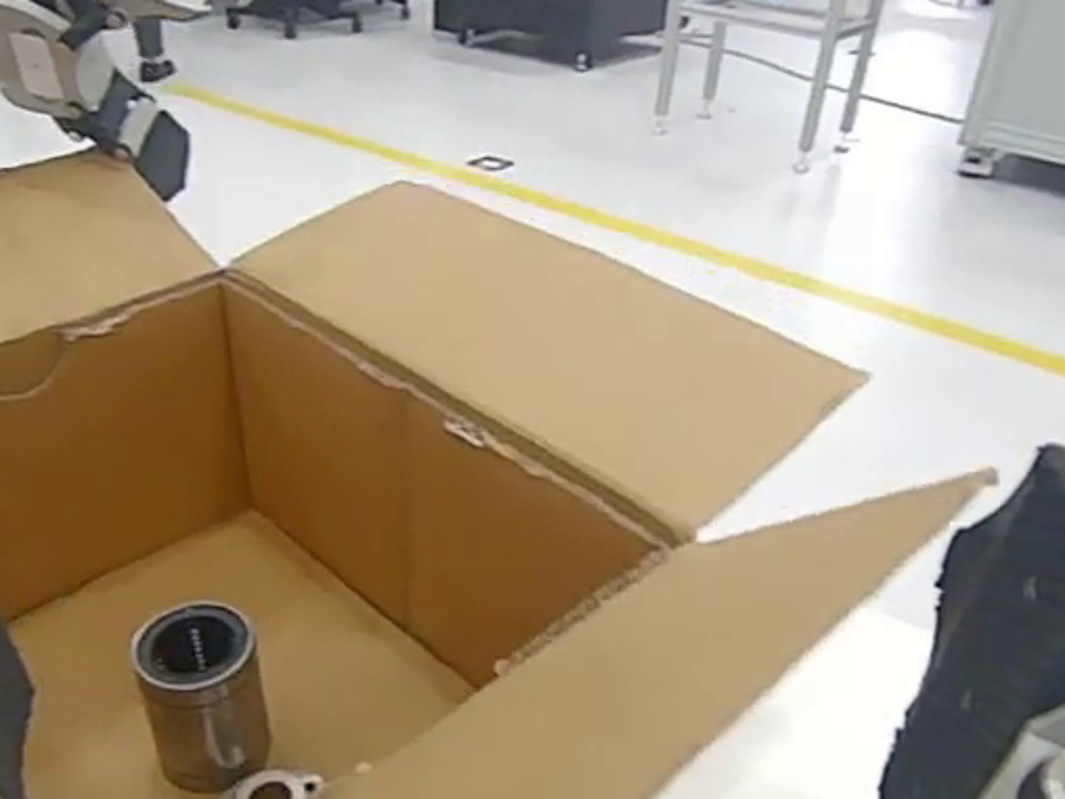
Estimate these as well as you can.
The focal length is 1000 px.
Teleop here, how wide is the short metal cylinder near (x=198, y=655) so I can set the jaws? 45 millimetres
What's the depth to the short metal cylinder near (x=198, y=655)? 433 millimetres
